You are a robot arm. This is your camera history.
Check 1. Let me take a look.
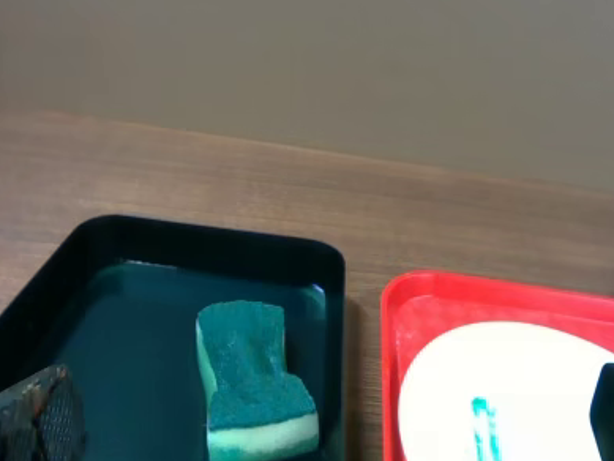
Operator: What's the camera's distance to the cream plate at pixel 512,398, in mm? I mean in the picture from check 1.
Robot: Roughly 312 millimetres from the viewpoint.
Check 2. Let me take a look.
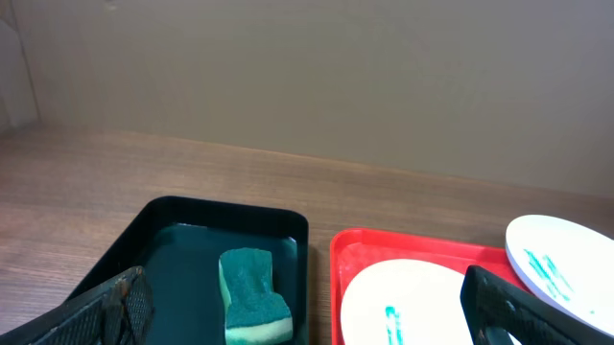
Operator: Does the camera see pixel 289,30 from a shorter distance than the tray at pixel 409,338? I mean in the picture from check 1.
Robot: No.
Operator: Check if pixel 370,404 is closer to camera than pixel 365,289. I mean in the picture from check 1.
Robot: Yes.
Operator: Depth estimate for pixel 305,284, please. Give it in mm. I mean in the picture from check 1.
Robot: Roughly 383 millimetres from the viewpoint.
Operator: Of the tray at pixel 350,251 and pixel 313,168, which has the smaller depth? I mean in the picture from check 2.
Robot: It's the tray at pixel 350,251.
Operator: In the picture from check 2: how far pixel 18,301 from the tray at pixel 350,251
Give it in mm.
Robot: I'd say 322 millimetres.
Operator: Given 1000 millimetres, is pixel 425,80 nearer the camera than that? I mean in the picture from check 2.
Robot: Yes.
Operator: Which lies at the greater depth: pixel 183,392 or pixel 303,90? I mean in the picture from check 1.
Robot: Pixel 303,90 sits farther back.
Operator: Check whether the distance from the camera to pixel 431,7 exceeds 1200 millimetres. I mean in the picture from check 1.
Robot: No.
